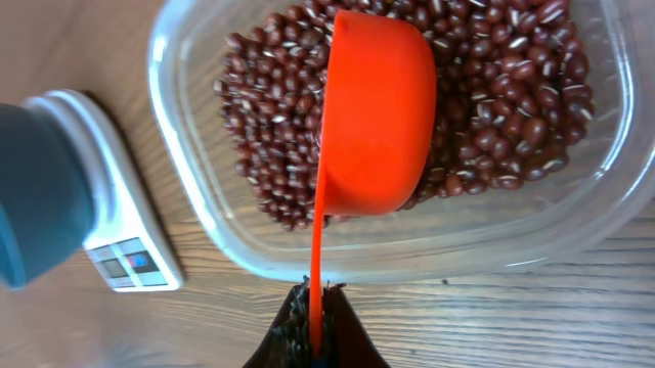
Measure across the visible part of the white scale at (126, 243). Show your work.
Real span ≈ 21.4 cm
Opposite edges: (57, 89), (147, 290)
Span in the image = √((147 − 57)² + (290 − 89)²) = 220 px
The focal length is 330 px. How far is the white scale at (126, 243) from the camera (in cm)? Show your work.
Depth = focal length × real span / span in the image = 330 × 21.4 / 220 = 32.1 cm
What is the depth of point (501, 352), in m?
0.170
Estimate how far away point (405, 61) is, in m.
0.093
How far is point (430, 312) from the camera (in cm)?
18.7
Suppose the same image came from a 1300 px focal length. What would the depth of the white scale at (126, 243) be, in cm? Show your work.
Depth = focal length × real span / span in the image = 1300 × 21.4 / 220 = 126.5 cm
